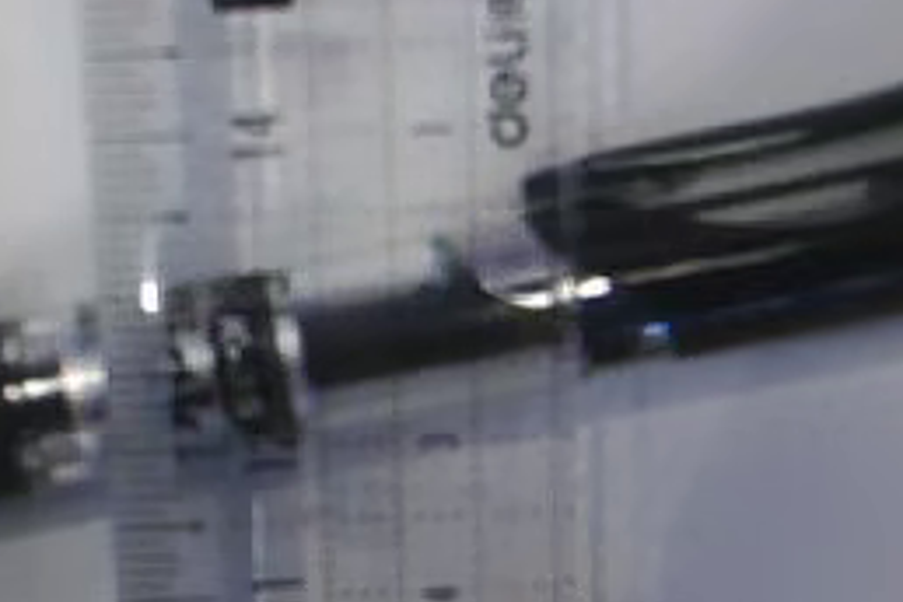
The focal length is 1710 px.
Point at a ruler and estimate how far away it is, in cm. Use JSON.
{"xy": [348, 26], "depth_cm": 11.3}
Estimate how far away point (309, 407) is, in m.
0.11
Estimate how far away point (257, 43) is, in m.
0.11
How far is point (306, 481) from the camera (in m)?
0.12
